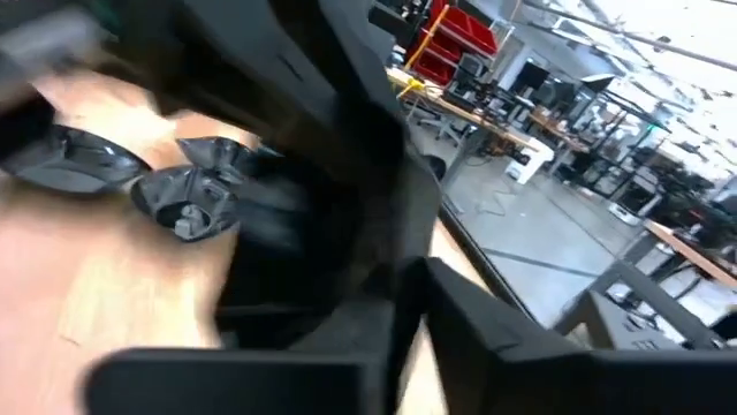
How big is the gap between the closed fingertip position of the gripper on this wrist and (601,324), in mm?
157

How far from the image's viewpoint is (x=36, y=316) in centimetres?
21.2

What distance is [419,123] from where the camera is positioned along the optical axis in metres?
4.82

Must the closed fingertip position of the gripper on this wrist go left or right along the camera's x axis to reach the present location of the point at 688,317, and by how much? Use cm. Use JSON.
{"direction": "right", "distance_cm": 181.7}

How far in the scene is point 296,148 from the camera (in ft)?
0.36

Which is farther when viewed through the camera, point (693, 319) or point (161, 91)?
point (693, 319)

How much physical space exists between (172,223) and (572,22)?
5.89 meters

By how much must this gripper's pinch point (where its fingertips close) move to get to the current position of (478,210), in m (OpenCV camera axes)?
(0.986, -0.020, 3.326)

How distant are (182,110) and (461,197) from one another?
11.346 ft

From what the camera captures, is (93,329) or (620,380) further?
(93,329)

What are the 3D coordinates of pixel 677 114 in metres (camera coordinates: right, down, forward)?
(3.829, -1.193, 4.601)

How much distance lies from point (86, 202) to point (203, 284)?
115 mm

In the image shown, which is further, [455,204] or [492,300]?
[455,204]

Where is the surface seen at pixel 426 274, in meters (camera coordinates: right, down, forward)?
(0.015, 0.017, 0.101)

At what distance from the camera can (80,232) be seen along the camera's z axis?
269 mm

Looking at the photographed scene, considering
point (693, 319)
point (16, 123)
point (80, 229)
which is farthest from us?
point (693, 319)

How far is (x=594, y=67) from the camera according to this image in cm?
487.4

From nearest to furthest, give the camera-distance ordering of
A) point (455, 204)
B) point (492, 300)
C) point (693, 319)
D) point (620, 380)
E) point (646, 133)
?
point (620, 380) → point (492, 300) → point (693, 319) → point (455, 204) → point (646, 133)

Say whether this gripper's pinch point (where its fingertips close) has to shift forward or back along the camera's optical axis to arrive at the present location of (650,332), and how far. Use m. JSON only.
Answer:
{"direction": "forward", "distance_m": 0.106}

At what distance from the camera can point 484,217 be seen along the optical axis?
131.56 inches

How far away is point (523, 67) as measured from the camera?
4.91 metres

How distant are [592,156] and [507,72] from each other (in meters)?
1.64

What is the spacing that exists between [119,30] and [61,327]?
0.21 m

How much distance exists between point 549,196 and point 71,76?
211.93 inches

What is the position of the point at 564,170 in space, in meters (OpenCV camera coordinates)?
(2.736, -0.569, 5.220)

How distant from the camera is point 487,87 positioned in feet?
10.21

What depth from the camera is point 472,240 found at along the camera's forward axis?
1.845 ft
